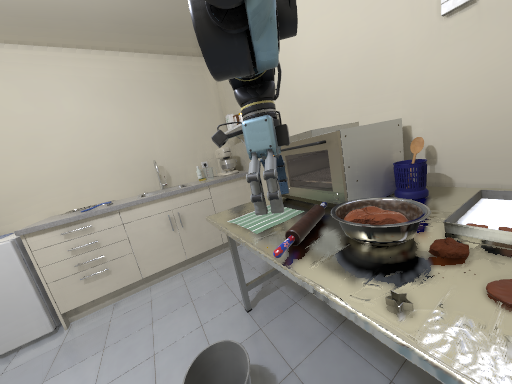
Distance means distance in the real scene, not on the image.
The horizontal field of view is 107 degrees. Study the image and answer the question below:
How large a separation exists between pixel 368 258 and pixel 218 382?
975 millimetres

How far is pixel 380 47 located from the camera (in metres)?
0.982

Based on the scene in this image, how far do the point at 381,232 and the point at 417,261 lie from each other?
0.096 meters

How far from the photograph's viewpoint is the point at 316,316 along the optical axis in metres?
1.233

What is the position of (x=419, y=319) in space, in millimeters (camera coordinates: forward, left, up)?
(328, -283, -221)

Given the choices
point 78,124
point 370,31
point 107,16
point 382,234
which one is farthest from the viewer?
point 78,124

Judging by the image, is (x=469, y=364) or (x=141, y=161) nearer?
(x=469, y=364)

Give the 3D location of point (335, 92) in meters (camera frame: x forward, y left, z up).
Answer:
(1.250, -0.525, 0.657)

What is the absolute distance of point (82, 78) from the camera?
6.449 feet

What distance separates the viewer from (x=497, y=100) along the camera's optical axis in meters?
0.723

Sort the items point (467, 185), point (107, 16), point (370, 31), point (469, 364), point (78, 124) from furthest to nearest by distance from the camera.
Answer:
point (78, 124) → point (107, 16) → point (370, 31) → point (467, 185) → point (469, 364)

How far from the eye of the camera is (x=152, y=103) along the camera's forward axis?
2295 mm

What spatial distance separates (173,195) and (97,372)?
1332 millimetres

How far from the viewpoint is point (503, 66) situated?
27.23 inches

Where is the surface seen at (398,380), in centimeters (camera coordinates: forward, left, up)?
(84.1, -63.3, -83.7)

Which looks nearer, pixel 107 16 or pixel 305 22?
pixel 305 22

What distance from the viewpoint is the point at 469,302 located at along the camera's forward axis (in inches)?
13.35

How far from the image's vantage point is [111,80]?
208.5 cm

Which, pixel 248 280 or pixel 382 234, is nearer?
pixel 382 234

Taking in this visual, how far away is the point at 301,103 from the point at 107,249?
209.1 cm

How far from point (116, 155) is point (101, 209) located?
2.676 ft

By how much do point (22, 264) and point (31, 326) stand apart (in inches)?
19.72

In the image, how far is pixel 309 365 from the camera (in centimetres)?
96.9
